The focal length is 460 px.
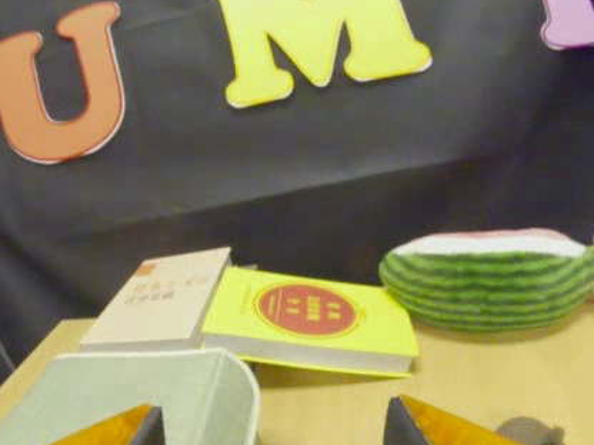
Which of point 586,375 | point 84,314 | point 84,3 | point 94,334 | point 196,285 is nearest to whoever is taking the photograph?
point 586,375

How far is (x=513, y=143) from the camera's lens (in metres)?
0.712

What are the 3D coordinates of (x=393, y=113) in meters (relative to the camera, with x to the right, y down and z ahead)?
(0.159, -0.203, 0.722)

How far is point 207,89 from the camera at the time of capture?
0.743 metres

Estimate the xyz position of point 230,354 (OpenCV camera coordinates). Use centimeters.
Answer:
(-5.1, 11.8, 34.3)

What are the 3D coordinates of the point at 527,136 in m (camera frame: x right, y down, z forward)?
(0.398, -0.167, 0.707)

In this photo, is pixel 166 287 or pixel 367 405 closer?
pixel 367 405

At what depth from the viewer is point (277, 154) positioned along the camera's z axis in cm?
75.6

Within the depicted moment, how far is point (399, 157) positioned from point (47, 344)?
0.723m

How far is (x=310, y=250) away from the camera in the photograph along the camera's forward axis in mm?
786

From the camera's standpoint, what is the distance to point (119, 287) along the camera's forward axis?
0.848m

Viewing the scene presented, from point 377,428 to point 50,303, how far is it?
2.537ft

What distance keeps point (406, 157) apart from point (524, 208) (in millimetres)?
242

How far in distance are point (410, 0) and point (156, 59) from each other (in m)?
0.455

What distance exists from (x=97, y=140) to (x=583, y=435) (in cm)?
89.7

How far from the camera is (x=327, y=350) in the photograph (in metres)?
0.484

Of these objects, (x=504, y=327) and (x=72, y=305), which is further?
(x=72, y=305)

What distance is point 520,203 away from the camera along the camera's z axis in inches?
29.10

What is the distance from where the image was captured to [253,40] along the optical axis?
71.6cm

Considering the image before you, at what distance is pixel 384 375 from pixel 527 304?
0.189 meters

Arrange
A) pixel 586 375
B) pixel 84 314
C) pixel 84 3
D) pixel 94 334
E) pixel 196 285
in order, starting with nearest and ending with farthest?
pixel 586 375 → pixel 94 334 → pixel 196 285 → pixel 84 3 → pixel 84 314

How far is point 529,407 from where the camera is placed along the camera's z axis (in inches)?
16.15

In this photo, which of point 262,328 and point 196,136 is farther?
point 196,136
